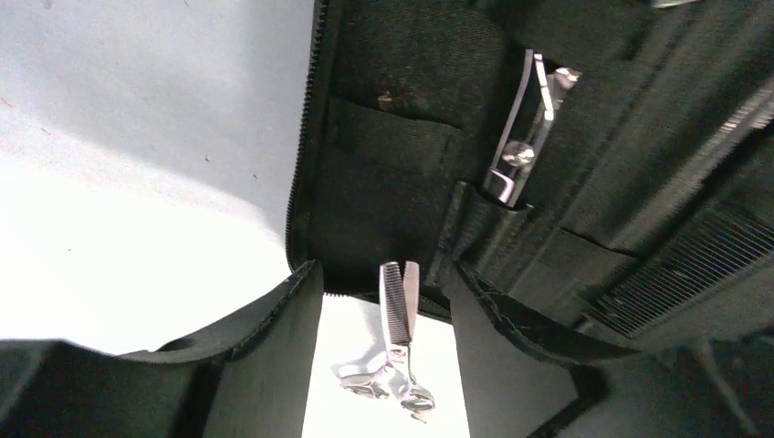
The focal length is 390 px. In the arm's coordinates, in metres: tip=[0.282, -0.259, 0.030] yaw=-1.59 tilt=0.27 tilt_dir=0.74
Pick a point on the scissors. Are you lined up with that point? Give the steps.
Scissors: at (399, 287)
Spot straight below the gripper: (389, 255)
Offset right in the image ≈ 0.005 m
Offset up in the image ≈ -0.012 m
Image right, in the arm's axes = (cos(yaw), sin(yaw)) = (cos(-1.59), sin(-1.59)) = (-0.019, -1.000)
Image up, in the arm's axes = (-sin(yaw), cos(yaw)) = (1.000, -0.019)
Move = offset right × image right + offset up × image up = 0.005 × (-0.019, -1.000) + (-0.012) × (1.000, -0.019) = (-0.012, -0.005) m
New position = tip + move = (0.282, -0.259) + (-0.012, -0.005) = (0.270, -0.264) m
Distance to move = √((-0.012)² + (-0.005)²) = 0.013 m
Lined up (within 0.02 m)? 0.013 < 0.02, so yes
